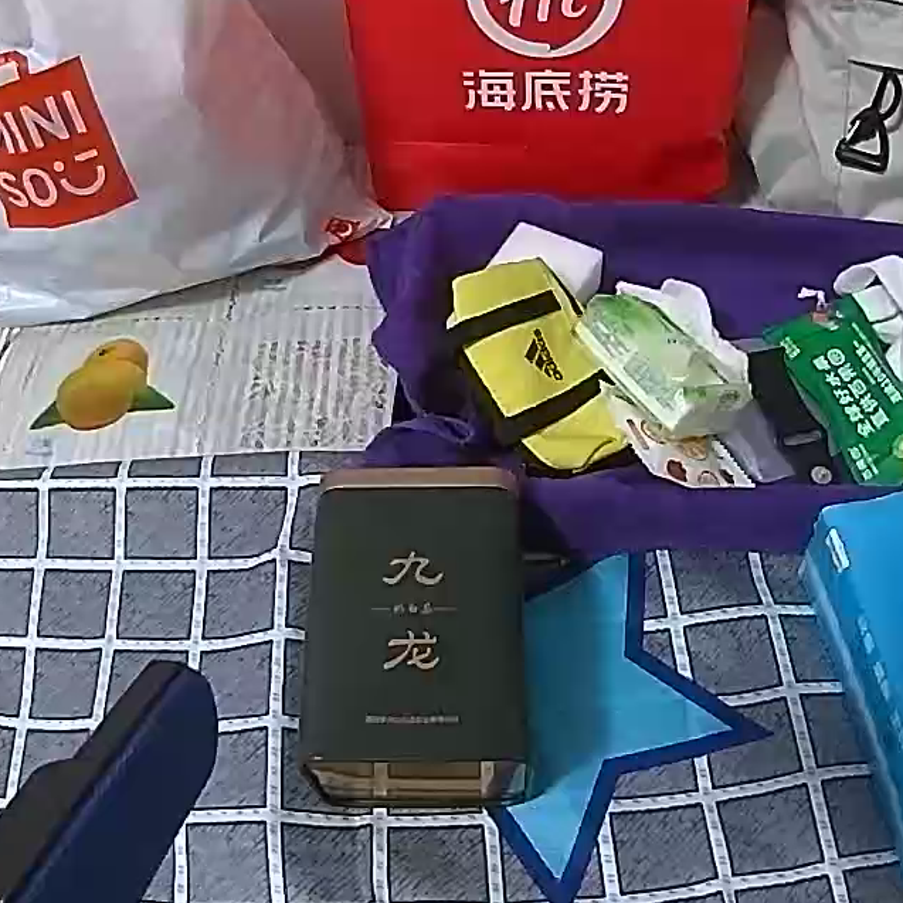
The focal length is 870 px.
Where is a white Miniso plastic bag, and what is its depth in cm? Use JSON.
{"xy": [70, 46], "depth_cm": 32.7}
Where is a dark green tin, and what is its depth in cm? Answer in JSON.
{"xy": [416, 644], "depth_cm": 28.9}
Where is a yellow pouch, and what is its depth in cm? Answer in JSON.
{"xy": [530, 352], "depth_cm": 39.5}
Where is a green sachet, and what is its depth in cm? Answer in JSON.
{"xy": [856, 394], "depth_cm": 43.1}
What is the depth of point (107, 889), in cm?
7.5
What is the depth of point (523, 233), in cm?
46.0
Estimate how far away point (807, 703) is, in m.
0.340
